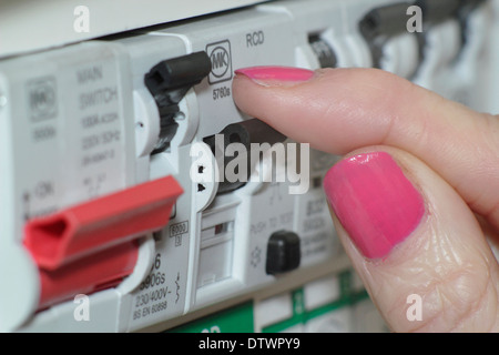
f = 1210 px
How far into the scene is the red plastic switch lever located at <97, 237>, counting from the camera in inches? A rough figure will do. Tell me briefly.
Roughly 8 inches.
